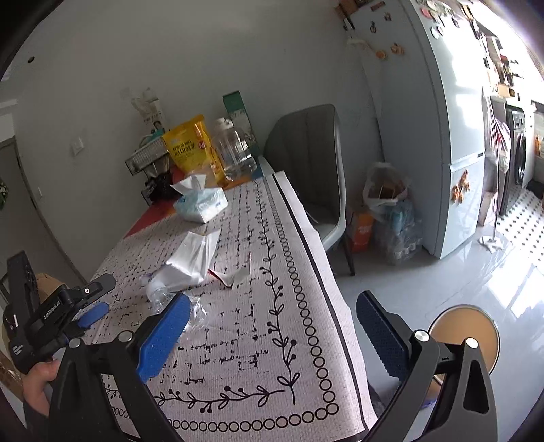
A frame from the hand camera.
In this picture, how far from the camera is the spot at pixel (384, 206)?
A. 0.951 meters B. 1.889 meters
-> A. 0.951 meters
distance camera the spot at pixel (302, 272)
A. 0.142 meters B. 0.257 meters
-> B. 0.257 meters
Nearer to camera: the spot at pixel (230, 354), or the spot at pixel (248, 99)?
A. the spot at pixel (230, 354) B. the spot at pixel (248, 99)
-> A. the spot at pixel (230, 354)
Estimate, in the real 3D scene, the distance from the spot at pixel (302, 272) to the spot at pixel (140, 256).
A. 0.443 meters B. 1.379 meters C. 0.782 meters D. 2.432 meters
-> A. 0.443 meters
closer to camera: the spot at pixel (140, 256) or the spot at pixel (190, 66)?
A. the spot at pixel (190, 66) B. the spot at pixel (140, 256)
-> B. the spot at pixel (140, 256)
